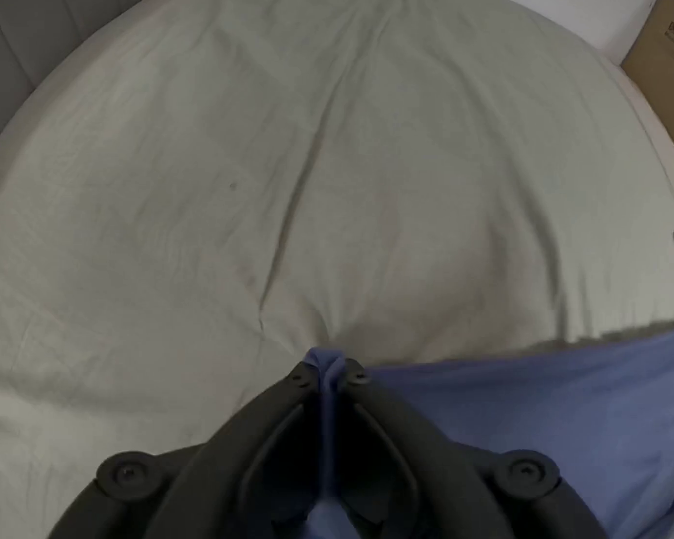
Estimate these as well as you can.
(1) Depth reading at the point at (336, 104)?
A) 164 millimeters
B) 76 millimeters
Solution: A)
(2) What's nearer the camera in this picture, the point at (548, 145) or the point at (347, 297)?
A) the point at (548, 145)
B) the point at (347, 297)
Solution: B)
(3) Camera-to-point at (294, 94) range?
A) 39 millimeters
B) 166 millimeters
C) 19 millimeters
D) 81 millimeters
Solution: B)
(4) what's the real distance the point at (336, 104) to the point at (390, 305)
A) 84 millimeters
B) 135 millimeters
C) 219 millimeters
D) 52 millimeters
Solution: B)
